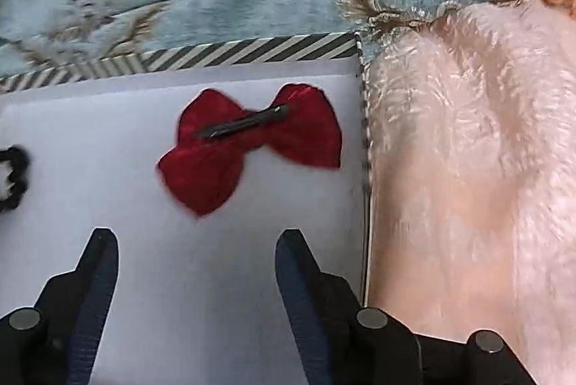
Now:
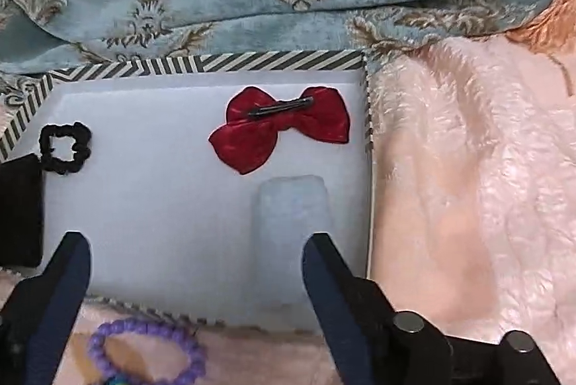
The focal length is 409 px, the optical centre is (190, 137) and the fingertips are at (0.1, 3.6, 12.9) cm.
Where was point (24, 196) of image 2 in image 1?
out of view
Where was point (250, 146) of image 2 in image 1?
[209, 177]
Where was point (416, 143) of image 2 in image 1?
[434, 165]
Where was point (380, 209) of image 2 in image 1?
[382, 266]
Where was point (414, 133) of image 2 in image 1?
[431, 150]
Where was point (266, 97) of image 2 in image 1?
[229, 105]
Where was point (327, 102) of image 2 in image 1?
[309, 109]
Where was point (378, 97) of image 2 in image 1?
[380, 95]
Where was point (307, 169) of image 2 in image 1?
[286, 208]
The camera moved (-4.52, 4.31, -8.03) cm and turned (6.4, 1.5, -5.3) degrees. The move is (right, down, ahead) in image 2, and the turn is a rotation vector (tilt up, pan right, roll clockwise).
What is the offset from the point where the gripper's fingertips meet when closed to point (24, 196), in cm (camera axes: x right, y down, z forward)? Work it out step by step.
Match in image 1: out of view, so can't triangulate
Estimated depth: about 32.6 cm
Right of the camera: about -14.2 cm
Down from the camera: about 5.0 cm
From the fingertips = (right, down, depth) - fingertips = (-14.2, 5.0, 32.6) - (0.1, 3.6, 12.9) = (-14.3, 1.4, 19.7) cm
Between the fingers? no
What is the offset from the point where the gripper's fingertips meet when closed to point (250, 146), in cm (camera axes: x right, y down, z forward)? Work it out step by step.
Match in image 1: (209, 177)
Lens distortion: small
Without the rotation = (209, 177) rotated by (-6.4, -1.5, 5.3) degrees = (193, 225)
Parallax in y = 225 - 146 = 79 px
Pixels from centre = 225 - 137 = 88 px
Depth = (focal length * move down - pixels from centre * move ahead) / parallax = (409 * 4.31 - 88 * (-8.03)) / 79 = (1762.79 - (-706.64)) / 79 = 2469.43 / 79 = 31.3 cm
Right of the camera = (x - centre x) * depth / focal length = (250 - 190) * 31.3 / 409 = 4.6 cm
Down from the camera = (y - centre y) * depth / focal length = (146 - 137) * 31.3 / 409 = 0.7 cm
From the fingertips = (right, down, depth) - fingertips = (4.6, 0.7, 31.3) - (0.1, 3.6, 12.9) = (4.5, -2.9, 18.4) cm
Between the fingers? no
